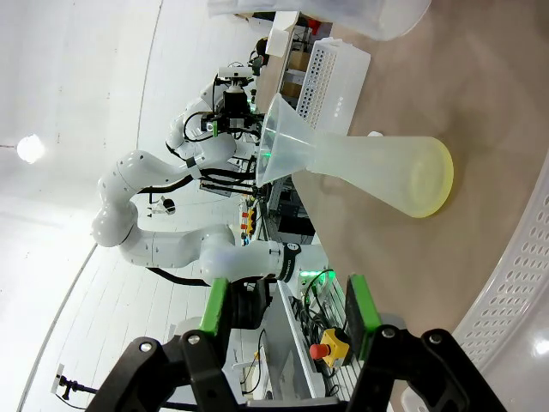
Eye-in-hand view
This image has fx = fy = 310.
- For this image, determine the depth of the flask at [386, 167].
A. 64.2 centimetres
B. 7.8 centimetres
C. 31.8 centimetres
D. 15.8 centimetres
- C
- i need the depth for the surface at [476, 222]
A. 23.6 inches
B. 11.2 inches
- B
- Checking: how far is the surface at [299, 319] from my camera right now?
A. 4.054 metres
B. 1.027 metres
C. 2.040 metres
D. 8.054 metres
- B
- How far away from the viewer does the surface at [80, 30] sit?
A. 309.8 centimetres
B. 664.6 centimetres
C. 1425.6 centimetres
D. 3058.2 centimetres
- A
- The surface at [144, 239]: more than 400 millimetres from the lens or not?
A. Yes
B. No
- A
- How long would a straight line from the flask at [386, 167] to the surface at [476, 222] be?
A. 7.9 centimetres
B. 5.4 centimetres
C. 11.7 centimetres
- C
